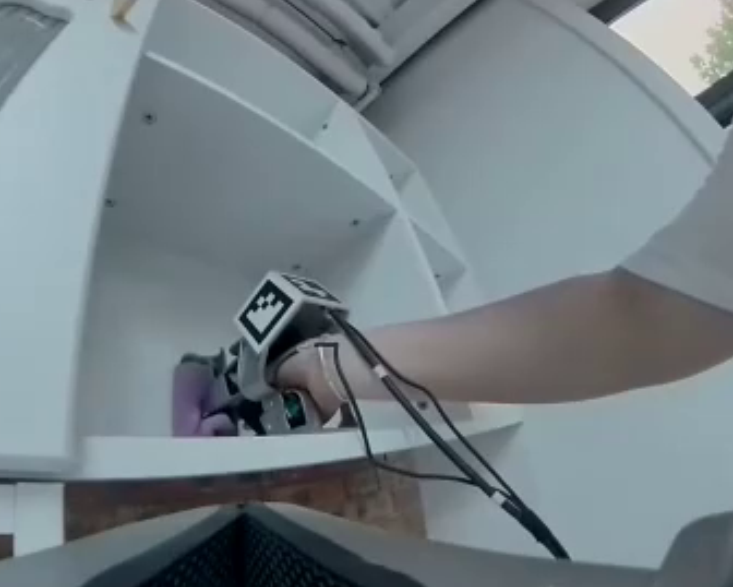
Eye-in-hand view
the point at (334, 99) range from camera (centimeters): 65.1
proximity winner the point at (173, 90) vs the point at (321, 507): point at (173, 90)
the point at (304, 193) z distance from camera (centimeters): 42.5
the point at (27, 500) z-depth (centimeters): 4.9
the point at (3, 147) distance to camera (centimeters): 7.5
